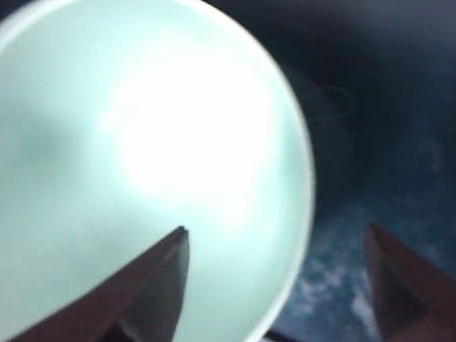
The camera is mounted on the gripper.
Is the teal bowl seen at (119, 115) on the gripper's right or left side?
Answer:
left
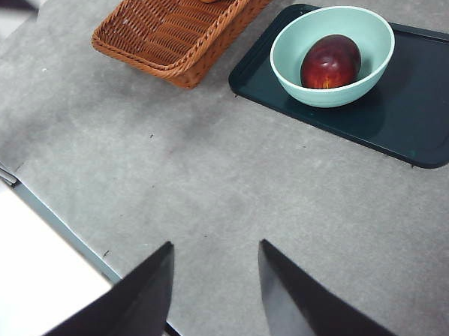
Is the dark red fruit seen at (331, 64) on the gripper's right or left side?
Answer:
right
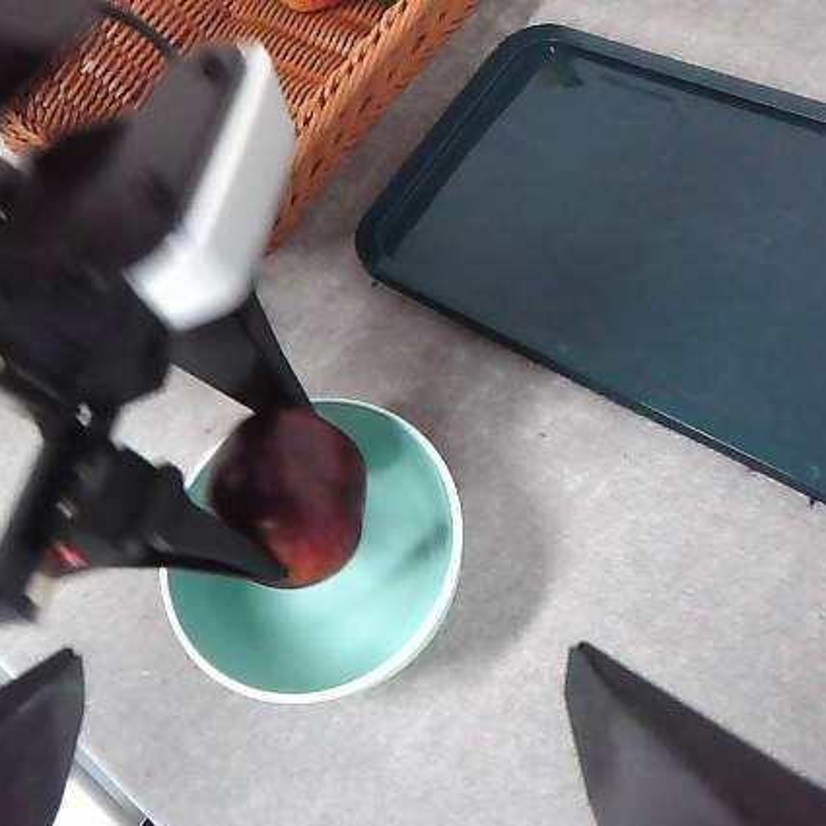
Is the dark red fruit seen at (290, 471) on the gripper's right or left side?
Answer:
left
